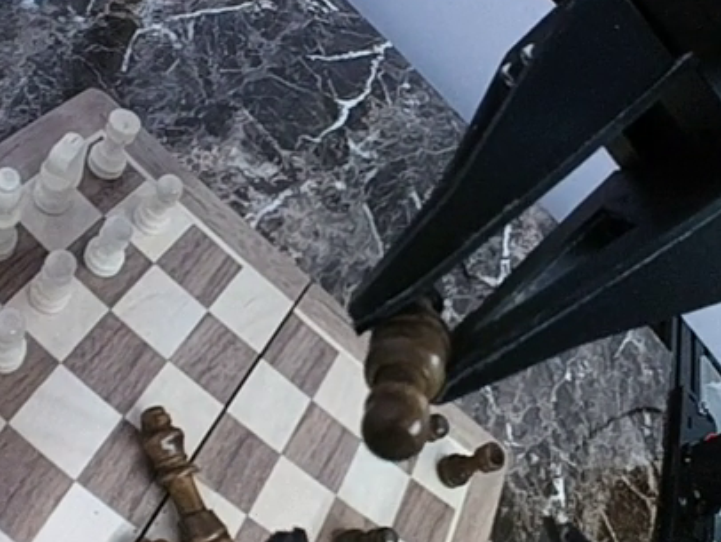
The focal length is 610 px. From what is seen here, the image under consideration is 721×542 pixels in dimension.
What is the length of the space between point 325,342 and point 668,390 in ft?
1.302

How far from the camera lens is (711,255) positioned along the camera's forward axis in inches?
3.79

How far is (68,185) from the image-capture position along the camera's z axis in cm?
21.3

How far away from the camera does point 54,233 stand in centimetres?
22.2

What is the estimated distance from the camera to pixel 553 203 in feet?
1.965

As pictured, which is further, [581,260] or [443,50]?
[443,50]

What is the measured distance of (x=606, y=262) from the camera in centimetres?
10.6

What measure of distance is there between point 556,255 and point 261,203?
0.762 ft

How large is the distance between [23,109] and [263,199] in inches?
5.51

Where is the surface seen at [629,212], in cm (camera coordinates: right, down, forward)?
(5.5, -1.2, 11.5)

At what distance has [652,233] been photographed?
0.332 ft

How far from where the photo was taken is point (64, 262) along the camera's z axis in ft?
0.631

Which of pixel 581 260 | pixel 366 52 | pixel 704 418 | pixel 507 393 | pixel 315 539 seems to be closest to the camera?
pixel 581 260

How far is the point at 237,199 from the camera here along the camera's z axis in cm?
32.4

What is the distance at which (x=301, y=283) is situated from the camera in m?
0.288

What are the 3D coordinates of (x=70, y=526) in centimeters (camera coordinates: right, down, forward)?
(-9.7, 8.5, 17.5)

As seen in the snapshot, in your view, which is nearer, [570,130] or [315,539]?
[570,130]

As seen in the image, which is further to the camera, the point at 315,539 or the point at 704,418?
the point at 704,418

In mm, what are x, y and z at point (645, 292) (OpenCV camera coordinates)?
(52, 4, 103)

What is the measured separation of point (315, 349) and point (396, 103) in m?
0.262

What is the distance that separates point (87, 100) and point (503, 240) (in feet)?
1.046

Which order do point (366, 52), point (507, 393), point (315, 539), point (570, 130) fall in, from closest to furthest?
1. point (570, 130)
2. point (315, 539)
3. point (507, 393)
4. point (366, 52)

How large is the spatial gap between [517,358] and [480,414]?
9.88 inches
